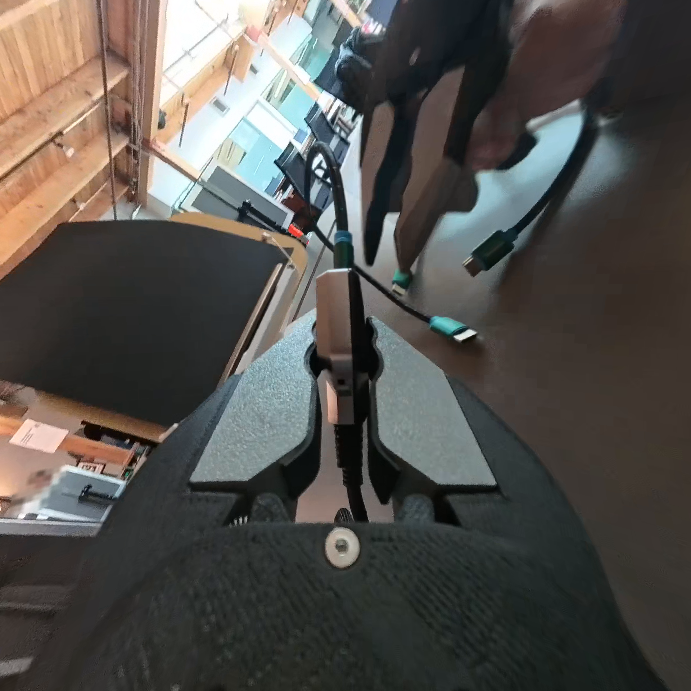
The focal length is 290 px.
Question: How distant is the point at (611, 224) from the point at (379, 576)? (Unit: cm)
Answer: 22.7 centimeters

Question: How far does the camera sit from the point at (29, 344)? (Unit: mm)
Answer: Somewhere near 361 millimeters.

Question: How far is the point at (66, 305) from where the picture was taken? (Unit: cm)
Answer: Approximately 39.3 centimeters.

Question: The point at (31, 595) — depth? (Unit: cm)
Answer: 52.3 centimeters or so.

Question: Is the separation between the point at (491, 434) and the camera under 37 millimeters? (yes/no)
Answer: No.

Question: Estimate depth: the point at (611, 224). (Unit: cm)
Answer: Maybe 17.3 centimeters.

